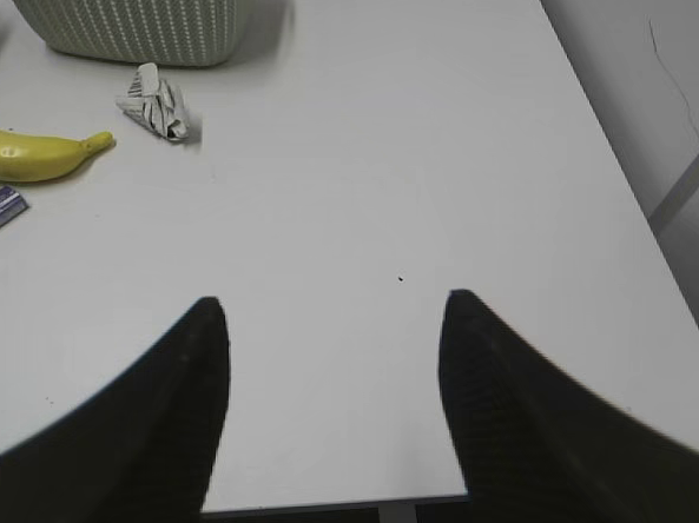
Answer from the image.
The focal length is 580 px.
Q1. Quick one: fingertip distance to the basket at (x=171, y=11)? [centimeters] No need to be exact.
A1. 40

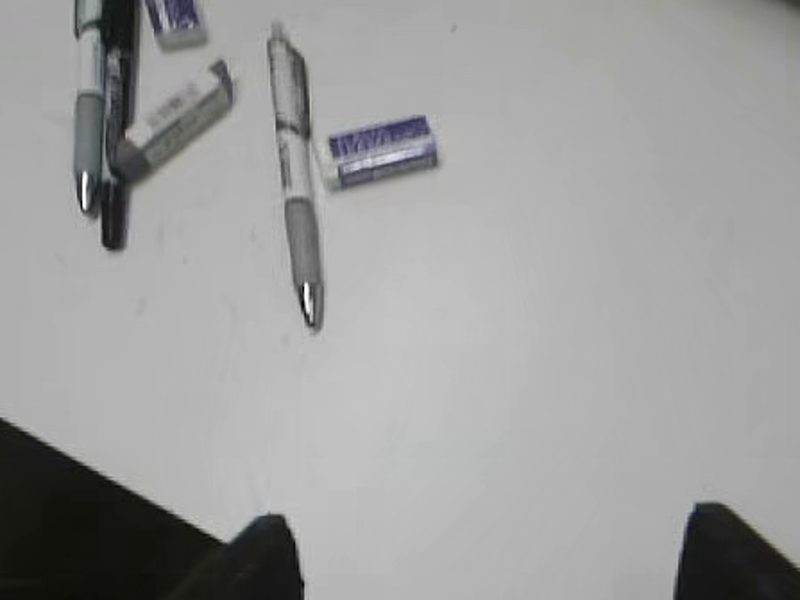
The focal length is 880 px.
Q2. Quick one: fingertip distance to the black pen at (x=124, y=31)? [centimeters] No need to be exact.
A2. 35

